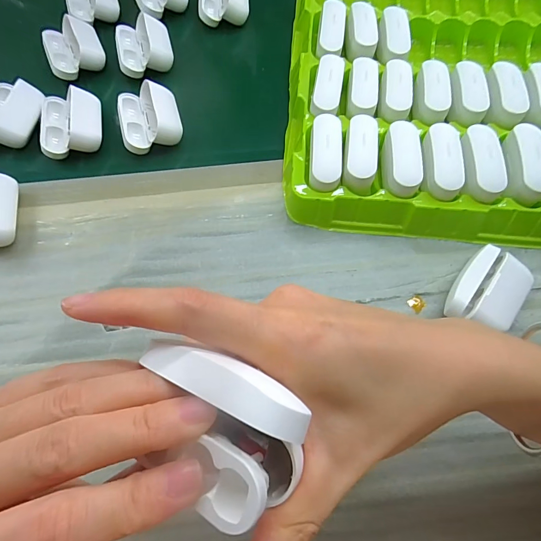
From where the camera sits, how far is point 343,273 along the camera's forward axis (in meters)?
0.282

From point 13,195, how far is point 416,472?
0.362 meters

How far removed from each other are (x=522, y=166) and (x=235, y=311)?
0.871 ft

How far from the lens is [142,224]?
0.297m

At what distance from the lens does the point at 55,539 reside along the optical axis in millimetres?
90

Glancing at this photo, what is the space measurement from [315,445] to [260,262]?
18.0 cm

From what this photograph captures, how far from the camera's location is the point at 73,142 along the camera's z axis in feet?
1.042

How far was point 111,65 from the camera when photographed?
0.377m

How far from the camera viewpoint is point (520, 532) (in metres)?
0.221

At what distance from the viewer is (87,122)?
1.078 feet

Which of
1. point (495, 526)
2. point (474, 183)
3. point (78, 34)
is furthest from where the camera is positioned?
point (78, 34)

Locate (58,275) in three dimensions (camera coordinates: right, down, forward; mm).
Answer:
(-162, 4, 280)

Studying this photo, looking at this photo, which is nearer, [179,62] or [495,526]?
[495,526]

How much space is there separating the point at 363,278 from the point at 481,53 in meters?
0.292

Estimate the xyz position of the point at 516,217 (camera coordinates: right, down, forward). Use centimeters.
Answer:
(18.6, -4.0, 27.5)

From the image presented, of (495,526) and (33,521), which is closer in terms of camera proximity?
(33,521)

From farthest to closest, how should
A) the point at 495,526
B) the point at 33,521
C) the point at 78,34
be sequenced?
1. the point at 78,34
2. the point at 495,526
3. the point at 33,521

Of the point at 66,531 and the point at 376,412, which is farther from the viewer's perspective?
the point at 376,412

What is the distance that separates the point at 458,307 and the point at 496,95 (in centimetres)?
19.4

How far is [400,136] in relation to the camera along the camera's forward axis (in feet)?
0.928

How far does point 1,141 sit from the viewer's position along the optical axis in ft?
1.069

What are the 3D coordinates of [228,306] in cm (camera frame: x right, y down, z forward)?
(-1.4, 1.2, 12.2)

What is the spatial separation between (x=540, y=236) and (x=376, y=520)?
0.239 m
